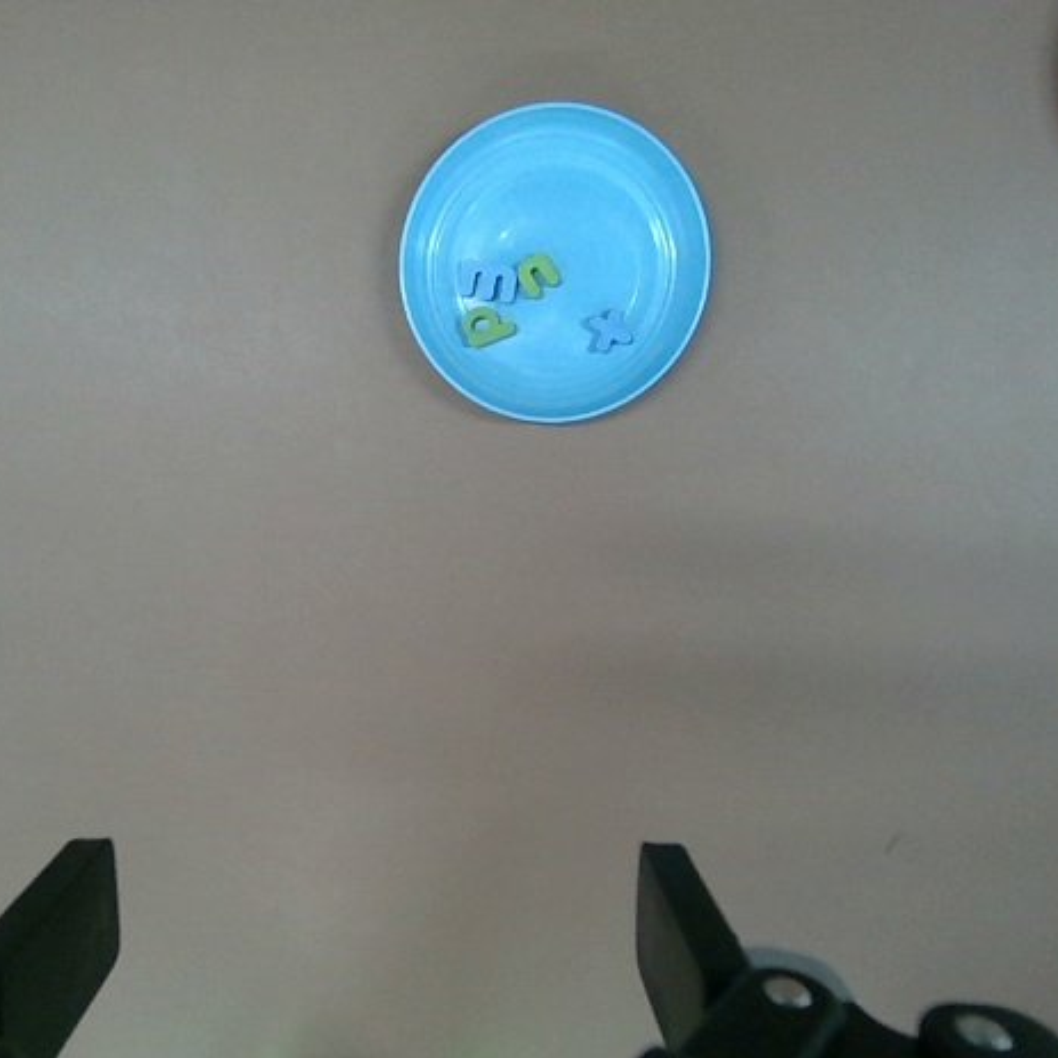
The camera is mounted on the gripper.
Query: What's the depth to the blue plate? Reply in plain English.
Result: The distance from the camera to the blue plate is 22.7 in.
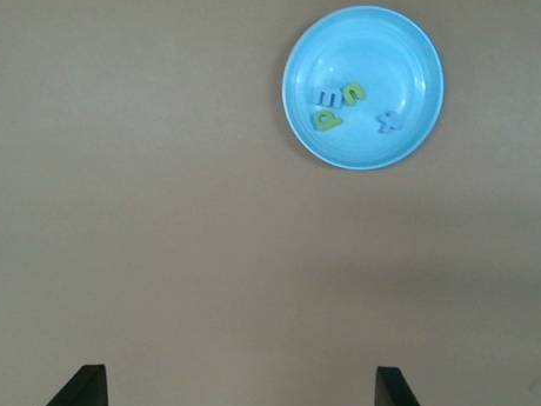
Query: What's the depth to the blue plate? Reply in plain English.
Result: The distance from the camera to the blue plate is 23.1 in.
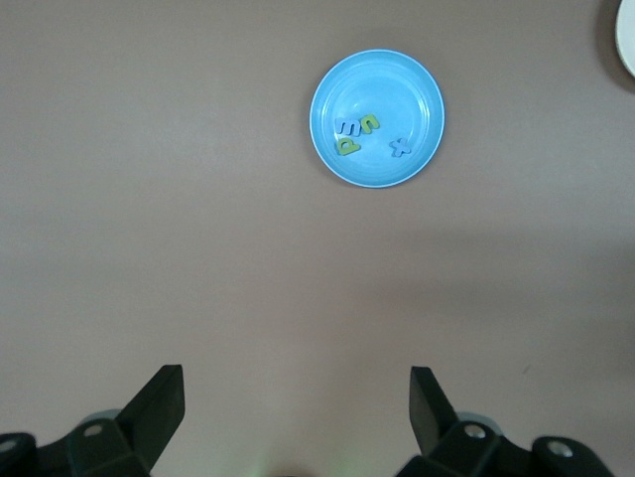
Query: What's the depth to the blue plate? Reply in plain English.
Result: The distance from the camera to the blue plate is 23.2 in.
